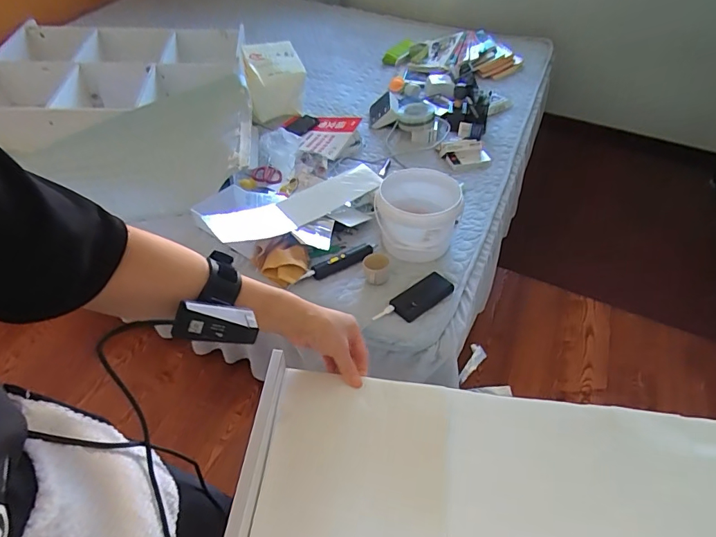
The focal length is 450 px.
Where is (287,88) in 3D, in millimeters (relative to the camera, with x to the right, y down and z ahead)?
(-227, -579, 1438)

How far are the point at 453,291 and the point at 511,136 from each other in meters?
0.75

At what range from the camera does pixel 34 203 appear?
0.930 feet

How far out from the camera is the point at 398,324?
96.9cm

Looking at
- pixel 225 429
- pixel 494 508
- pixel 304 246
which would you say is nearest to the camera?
pixel 494 508

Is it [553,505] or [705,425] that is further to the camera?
[705,425]

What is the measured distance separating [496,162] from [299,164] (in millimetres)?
610

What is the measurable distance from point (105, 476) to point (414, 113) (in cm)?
137.6

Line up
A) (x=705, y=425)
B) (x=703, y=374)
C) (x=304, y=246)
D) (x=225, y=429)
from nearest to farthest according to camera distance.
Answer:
(x=705, y=425) → (x=304, y=246) → (x=225, y=429) → (x=703, y=374)

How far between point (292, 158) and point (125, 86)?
63.5 cm

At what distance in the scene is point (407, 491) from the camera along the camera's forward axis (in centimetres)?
49.2

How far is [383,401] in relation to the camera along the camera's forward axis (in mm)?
532

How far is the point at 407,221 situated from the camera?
101.1cm

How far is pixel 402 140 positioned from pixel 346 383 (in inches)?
44.98

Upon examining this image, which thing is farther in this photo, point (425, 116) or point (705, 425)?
point (425, 116)

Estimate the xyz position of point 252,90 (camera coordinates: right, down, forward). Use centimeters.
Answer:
(-35.5, -59.7, 149.8)

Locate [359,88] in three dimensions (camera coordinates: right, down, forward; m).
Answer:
(0.005, -0.691, 1.723)

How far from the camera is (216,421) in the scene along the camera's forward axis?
1268 millimetres

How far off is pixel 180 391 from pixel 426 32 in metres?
1.92

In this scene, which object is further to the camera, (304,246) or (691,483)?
(304,246)

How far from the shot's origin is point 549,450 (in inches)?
19.98

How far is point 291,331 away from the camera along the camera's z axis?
0.49 meters

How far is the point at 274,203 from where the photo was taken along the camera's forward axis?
112.6 cm
